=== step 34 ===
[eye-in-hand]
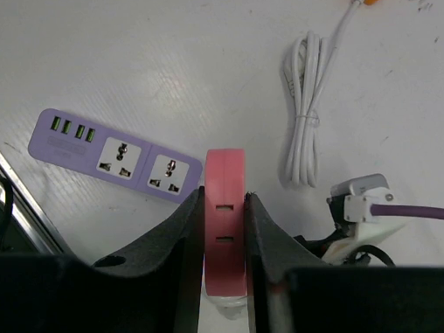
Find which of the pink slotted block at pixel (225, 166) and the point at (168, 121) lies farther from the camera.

The point at (168, 121)

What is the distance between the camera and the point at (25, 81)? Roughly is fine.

~340 millimetres

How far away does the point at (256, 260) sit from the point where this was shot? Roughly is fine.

~78 millimetres

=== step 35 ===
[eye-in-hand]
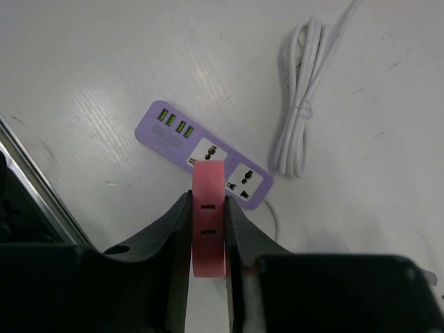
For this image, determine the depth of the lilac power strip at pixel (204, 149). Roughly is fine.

~291 millimetres

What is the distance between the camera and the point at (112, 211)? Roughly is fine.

~318 millimetres

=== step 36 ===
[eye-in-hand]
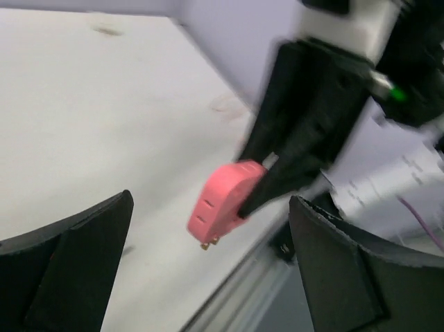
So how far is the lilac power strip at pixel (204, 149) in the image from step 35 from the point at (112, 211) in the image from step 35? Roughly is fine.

~134 millimetres

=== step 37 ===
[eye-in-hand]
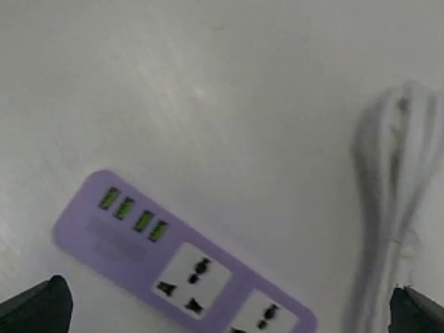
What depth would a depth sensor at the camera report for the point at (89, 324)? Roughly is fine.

~333 millimetres

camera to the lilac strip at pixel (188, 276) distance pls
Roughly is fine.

~314 millimetres

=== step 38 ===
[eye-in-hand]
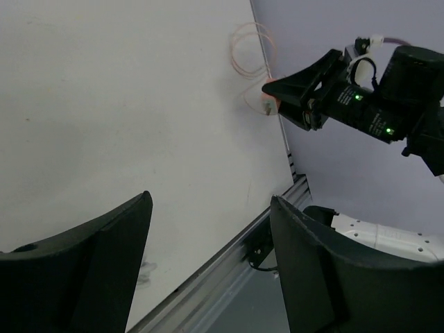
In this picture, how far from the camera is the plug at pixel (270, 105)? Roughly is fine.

~466 millimetres

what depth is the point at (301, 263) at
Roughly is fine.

~91 millimetres

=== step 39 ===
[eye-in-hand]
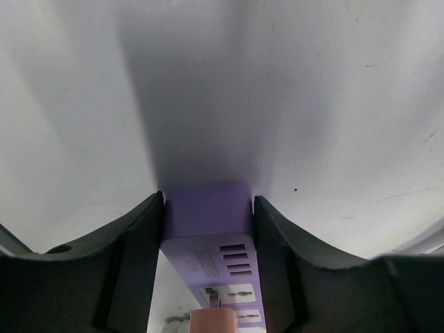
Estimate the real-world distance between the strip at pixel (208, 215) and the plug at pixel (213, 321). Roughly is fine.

~61 millimetres

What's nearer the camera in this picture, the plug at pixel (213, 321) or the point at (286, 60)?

The point at (286, 60)

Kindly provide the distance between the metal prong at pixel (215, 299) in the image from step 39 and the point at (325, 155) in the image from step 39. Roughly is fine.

~109 millimetres

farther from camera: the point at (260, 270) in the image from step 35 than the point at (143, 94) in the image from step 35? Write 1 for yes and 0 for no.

0

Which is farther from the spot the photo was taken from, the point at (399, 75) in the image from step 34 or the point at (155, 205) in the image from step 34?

The point at (399, 75) in the image from step 34

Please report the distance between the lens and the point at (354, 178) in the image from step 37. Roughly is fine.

~366 millimetres

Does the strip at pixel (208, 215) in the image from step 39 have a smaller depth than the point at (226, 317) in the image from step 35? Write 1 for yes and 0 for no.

0

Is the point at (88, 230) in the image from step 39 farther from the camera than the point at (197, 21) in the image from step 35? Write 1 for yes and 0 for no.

0

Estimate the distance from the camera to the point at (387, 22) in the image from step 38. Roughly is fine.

~623 millimetres

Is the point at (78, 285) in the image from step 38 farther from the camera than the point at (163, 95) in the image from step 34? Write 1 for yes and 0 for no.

0

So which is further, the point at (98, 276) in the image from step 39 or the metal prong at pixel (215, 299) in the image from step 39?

The metal prong at pixel (215, 299) in the image from step 39

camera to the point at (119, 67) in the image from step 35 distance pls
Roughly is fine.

~291 millimetres

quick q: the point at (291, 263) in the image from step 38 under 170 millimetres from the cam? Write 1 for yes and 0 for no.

1

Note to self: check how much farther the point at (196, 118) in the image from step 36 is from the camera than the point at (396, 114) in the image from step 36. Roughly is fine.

~426 millimetres

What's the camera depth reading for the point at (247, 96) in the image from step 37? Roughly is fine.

~352 millimetres

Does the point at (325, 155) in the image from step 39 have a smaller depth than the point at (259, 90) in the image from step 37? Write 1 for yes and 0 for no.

1

